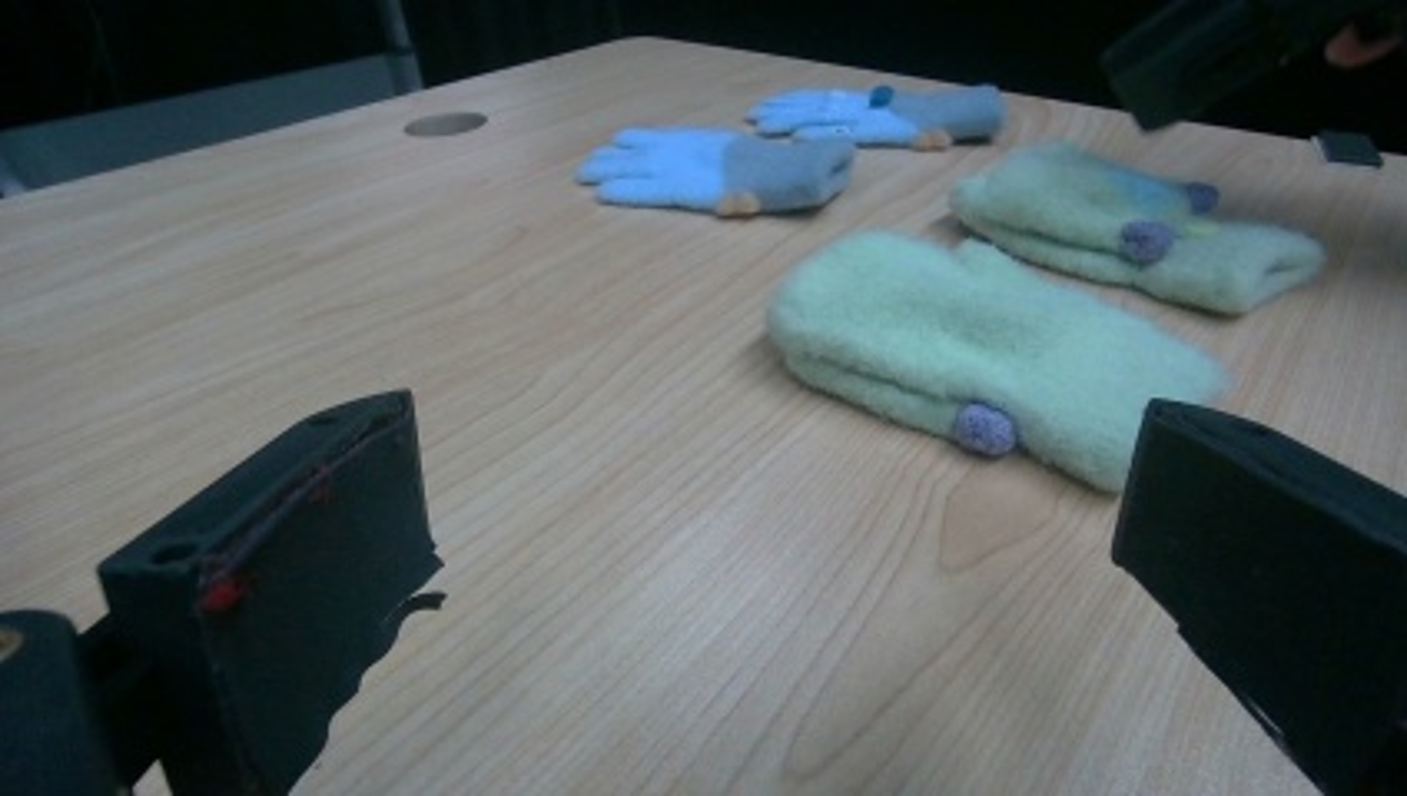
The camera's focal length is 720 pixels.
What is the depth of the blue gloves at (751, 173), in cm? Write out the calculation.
Real size: about 13.0 cm
Endpoints: (582, 163), (847, 180)
Size in pixels = sqrt((847 - 582)^2 + (180 - 163)^2) = 266 px
Depth = focal length * real size / size in pixels = 720 * 13.0 / 266 = 35.2 cm
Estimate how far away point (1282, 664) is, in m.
0.069
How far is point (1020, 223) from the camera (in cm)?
27.4
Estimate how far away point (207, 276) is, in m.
0.286
